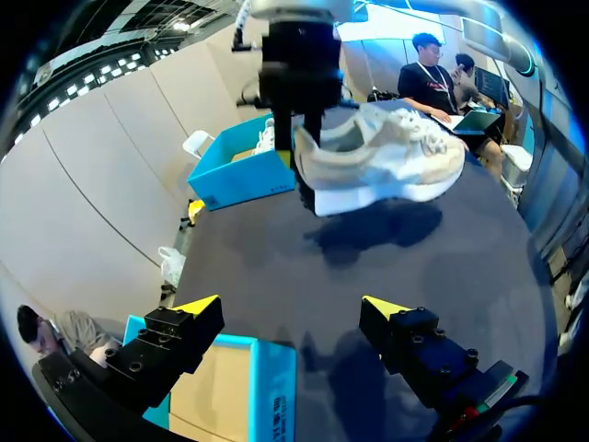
depth separation the point at (x=330, y=101) to the lifted shoe at pixel (x=387, y=160) = 8 cm
the point at (x=429, y=148) compared to the point at (x=378, y=288), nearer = The point at (x=429, y=148)
distance from camera to the point at (x=268, y=311) = 35 cm
depth reading for the point at (x=376, y=310) = 9 cm
distance between the lifted shoe at pixel (x=387, y=160) and the point at (x=376, y=310) = 18 cm
the point at (x=292, y=245) camera distance = 43 cm
Euclidean distance the point at (x=429, y=148) to the point at (x=378, y=288) = 24 cm
the point at (x=128, y=253) depth from viewpoint = 110 cm
